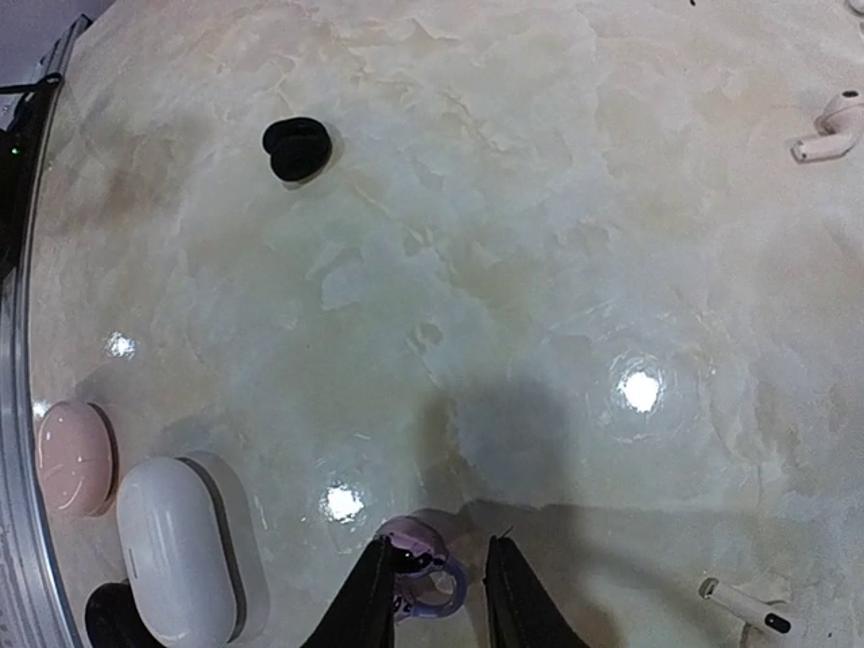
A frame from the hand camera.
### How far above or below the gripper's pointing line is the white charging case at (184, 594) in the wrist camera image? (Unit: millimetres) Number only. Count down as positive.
30

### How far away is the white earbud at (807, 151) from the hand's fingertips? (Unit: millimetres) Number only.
151

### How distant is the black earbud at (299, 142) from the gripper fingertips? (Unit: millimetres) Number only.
130

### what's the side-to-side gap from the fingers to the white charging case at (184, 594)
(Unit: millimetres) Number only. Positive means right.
-75

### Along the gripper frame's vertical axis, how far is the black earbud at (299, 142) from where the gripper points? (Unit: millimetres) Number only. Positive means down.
-82

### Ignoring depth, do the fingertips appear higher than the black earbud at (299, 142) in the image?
no

